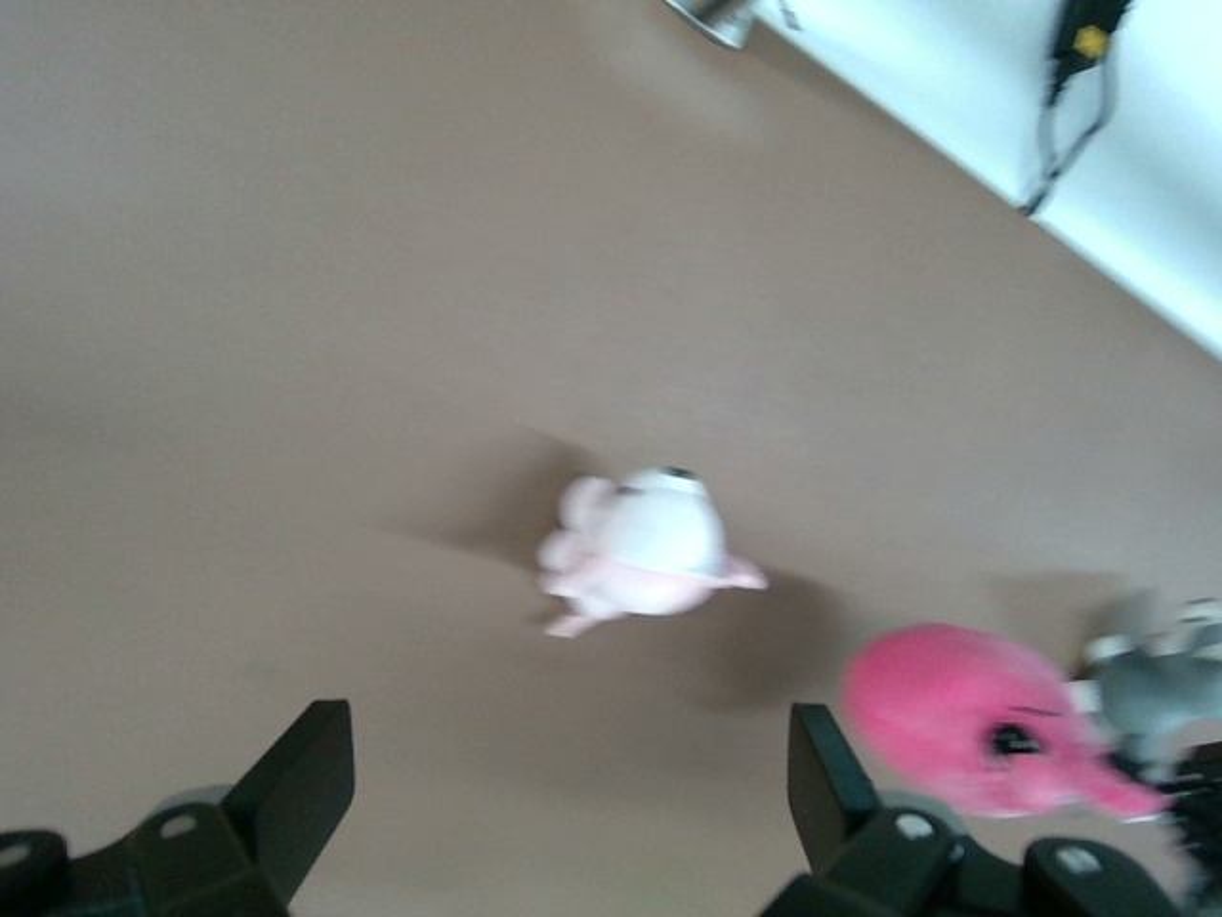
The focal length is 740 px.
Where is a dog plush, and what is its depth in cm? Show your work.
Pixel: (638, 543)
Opposite edges: (628, 477), (659, 613)
Size in pixels = sqrt((659 - 628)**2 + (613 - 477)**2) = 139 px
Actual size ~ 10.4 cm
Distance from the camera = focal length * actual size / size in pixels = 740 * 10.4 / 139 = 55.4 cm
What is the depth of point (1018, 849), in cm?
93.3
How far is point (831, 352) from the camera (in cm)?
73.2
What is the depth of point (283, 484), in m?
0.582
